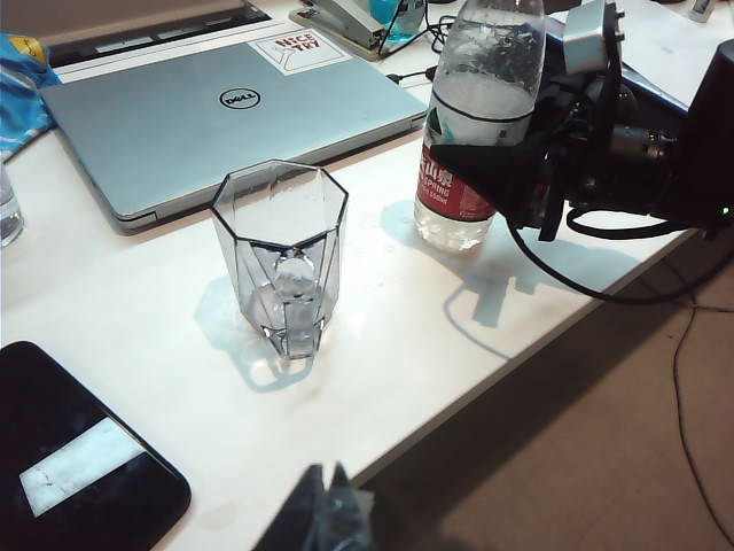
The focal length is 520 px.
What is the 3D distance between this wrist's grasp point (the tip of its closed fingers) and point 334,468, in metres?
0.226

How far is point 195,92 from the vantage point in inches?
20.80

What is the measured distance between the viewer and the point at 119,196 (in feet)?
1.364

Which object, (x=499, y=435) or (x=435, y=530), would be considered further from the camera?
(x=499, y=435)

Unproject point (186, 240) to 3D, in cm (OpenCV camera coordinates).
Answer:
(-15.3, -2.9, 42.0)

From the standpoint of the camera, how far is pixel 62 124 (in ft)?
1.554

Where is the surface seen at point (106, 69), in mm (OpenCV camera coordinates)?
(-302, -231, 583)

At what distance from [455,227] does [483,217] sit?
2.3cm

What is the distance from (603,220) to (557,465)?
82.9 cm

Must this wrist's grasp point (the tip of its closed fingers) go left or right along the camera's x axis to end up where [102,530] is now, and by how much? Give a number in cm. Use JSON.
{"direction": "left", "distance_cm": 13.1}

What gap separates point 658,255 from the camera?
0.463 metres

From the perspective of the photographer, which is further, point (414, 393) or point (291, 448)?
point (414, 393)

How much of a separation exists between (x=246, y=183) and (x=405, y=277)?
0.148m

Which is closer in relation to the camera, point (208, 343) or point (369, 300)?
point (208, 343)

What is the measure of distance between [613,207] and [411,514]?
0.881m

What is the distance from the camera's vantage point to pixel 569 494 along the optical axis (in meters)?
1.099

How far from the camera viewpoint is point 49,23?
0.621 m

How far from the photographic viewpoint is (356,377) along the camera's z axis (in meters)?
0.350

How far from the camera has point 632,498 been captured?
3.624 feet

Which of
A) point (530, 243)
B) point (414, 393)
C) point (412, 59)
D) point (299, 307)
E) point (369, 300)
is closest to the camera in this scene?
point (299, 307)

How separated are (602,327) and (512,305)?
1.132 m

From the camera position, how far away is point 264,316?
1.074ft

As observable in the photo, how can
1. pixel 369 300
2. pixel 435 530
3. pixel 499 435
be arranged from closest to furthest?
1. pixel 369 300
2. pixel 435 530
3. pixel 499 435

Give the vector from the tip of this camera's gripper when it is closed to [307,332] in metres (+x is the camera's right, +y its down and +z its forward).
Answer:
(-0.034, -0.003, 0.230)

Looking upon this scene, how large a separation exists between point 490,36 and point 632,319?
1.322m

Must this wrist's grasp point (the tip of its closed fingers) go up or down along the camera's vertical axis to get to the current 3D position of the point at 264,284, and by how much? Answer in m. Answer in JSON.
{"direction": "up", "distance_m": 0.034}

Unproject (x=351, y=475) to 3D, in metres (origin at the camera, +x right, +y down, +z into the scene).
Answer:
(-0.015, 0.117, 0.306)
